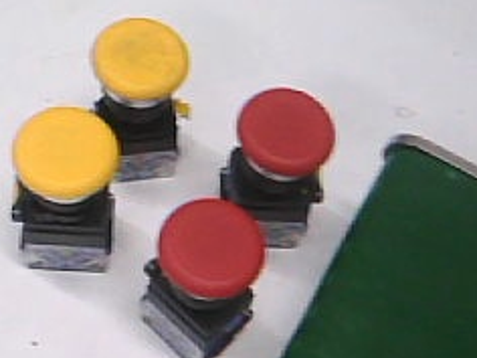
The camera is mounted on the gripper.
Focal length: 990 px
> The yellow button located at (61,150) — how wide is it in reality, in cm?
Best guess: 3.7 centimetres.
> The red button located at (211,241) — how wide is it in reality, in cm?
Best guess: 3.7 centimetres.
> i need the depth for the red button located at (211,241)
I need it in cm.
Its depth is about 34.5 centimetres.
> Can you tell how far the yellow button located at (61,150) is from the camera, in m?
The camera is 0.353 metres from the yellow button located at (61,150).
